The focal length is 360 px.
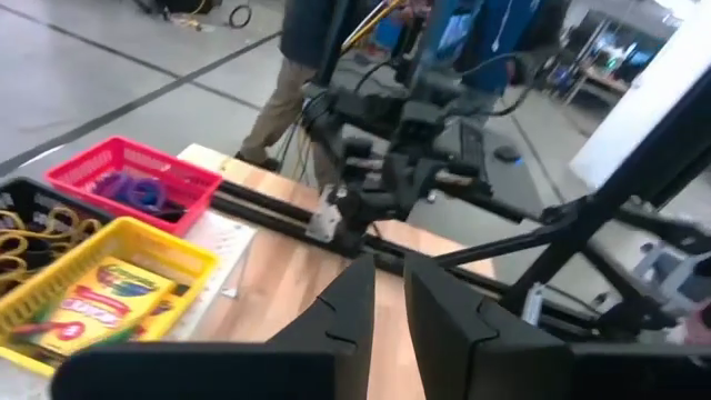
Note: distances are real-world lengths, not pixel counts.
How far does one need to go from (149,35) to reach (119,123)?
5.115 ft

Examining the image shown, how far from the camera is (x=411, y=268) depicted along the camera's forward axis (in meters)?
0.10

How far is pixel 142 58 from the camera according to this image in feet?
9.36

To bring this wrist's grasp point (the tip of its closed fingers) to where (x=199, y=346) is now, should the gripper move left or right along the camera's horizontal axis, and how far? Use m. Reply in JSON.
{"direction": "left", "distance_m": 0.026}

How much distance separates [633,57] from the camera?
4.45m

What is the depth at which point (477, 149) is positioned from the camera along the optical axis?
1.15 meters

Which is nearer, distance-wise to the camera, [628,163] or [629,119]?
[628,163]

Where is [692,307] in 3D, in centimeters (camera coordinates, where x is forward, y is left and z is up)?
(63.7, -59.7, -18.5)

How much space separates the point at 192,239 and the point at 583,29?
5737mm

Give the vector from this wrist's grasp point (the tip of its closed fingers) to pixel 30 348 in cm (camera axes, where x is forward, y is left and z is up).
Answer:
(16.9, 26.7, -9.4)

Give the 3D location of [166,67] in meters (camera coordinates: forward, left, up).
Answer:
(2.869, 1.548, 1.096)

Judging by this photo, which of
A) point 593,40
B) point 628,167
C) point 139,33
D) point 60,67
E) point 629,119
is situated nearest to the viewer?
point 628,167

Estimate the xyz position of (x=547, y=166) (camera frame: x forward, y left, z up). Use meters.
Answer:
(3.904, -2.056, 0.408)

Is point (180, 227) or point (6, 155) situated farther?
point (6, 155)

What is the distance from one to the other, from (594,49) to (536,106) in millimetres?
1005

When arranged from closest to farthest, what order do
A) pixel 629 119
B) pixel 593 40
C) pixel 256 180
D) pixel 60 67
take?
pixel 256 180
pixel 60 67
pixel 629 119
pixel 593 40

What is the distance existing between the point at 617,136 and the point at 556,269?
3991mm

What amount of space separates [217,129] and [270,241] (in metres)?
2.03

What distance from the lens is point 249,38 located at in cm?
398.5

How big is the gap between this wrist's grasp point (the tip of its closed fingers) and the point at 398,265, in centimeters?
62.0

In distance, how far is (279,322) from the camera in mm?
555

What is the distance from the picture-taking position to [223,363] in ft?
0.11

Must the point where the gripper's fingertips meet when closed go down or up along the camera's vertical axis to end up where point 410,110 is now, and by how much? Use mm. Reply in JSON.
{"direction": "up", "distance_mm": 140}

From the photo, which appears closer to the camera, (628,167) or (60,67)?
(628,167)

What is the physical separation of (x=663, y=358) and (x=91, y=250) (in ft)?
1.36

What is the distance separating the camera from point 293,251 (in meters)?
0.68

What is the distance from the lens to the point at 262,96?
306.0cm
